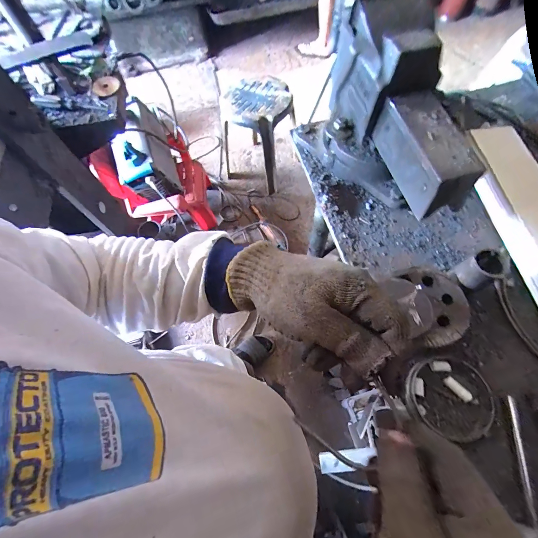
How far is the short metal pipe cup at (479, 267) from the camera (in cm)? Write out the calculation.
Endpoints: (455, 277), (503, 253)
Actual size ≈ 6.6 cm
Size in the image = sqrt((503 - 455)^2 + (277 - 253)^2) = 54 px
Focal length ≈ 290 px
Distance = focal length * actual size / size in the image = 290 * 6.6 / 54 = 35.4 cm
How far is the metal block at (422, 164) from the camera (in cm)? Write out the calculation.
Endpoints: (397, 96), (459, 206)
Actual size ≈ 17.2 cm
Size in the image = sqrt((459 - 397)^2 + (206 - 96)^2) = 126 px
Distance = focal length * actual size / size in the image = 290 * 17.2 / 126 = 39.6 cm
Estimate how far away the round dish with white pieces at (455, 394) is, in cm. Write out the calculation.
Endpoints: (404, 399), (495, 399)
Actual size ≈ 11.1 cm
Size in the image = 495 - 404 = 91 px
Distance = focal length * actual size / size in the image = 290 * 11.1 / 91 = 35.4 cm
